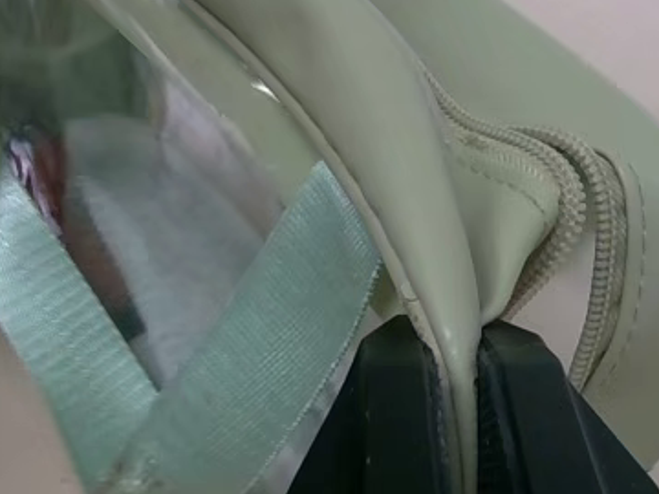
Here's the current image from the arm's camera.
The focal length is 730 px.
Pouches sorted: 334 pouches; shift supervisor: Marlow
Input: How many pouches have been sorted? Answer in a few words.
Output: 334 pouches
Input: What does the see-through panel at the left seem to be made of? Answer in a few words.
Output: Clear flexible plastic
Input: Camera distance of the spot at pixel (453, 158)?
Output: From the lens, the spot at pixel (453, 158) is about 4 in away.
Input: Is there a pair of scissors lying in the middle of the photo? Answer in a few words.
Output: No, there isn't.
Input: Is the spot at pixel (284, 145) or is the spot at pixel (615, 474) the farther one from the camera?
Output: Of the spot at pixel (284, 145) and the spot at pixel (615, 474), the more distant from the viewpoint is the spot at pixel (284, 145).
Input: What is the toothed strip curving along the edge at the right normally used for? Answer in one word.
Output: Fastening
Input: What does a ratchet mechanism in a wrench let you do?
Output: It lets you turn a fastener in one direction without lifting the wrench off to reset it after each swing.
